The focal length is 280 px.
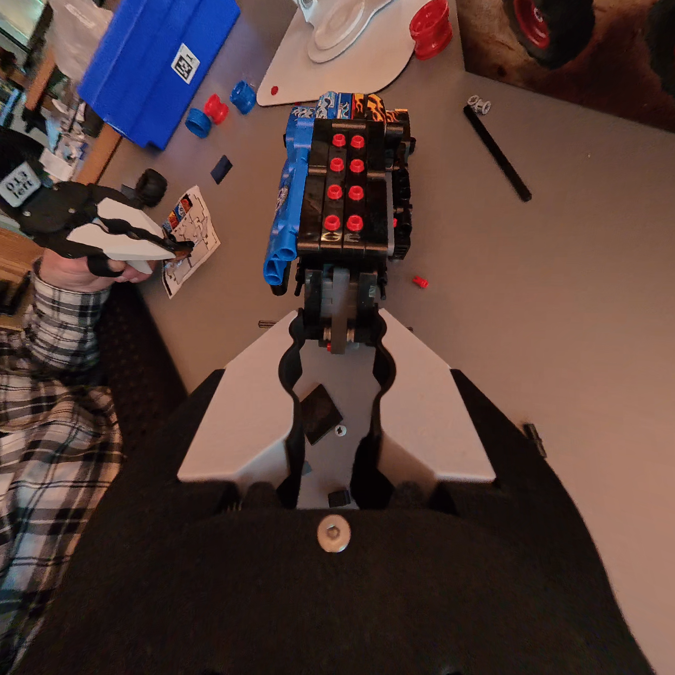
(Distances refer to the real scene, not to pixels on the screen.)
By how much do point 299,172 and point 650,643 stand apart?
0.23 meters

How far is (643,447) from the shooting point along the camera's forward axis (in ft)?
0.40

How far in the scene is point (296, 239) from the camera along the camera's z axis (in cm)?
10.2

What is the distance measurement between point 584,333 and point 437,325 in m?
0.07

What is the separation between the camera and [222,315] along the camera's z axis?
1.000 ft

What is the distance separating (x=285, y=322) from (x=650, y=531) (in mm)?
173

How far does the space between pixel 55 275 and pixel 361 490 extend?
424 mm

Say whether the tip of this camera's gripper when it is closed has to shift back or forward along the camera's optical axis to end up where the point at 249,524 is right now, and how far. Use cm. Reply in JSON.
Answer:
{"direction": "back", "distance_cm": 10.2}

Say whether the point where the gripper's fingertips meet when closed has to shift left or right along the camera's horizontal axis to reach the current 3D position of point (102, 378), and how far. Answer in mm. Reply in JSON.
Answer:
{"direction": "left", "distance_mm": 414}

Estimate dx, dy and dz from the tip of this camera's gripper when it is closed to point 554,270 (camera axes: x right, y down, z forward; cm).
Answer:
(12.0, -2.2, 0.4)

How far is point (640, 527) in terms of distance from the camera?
0.12 meters

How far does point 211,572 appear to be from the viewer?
0.04m

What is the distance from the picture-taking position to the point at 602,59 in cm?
14.2

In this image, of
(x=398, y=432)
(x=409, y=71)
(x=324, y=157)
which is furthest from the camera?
(x=409, y=71)

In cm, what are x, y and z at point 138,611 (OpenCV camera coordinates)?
(-2.9, 3.9, 4.1)

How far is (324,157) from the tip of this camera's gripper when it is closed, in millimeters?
70

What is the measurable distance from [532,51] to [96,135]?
2.953 ft

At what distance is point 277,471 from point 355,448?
13.1 cm

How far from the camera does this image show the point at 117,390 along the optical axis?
0.35 metres

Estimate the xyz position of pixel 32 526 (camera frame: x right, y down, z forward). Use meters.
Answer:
(-0.288, 0.178, 0.267)

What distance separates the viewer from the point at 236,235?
32.8 centimetres

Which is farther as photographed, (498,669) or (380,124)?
(380,124)

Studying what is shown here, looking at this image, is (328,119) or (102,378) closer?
(328,119)

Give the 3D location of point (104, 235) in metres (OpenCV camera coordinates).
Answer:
(-0.238, -0.104, 0.289)

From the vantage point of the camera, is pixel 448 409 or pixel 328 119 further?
pixel 328 119

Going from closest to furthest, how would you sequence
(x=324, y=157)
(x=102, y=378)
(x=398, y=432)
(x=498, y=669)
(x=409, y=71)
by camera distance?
1. (x=498, y=669)
2. (x=398, y=432)
3. (x=324, y=157)
4. (x=409, y=71)
5. (x=102, y=378)

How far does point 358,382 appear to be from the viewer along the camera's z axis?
203mm
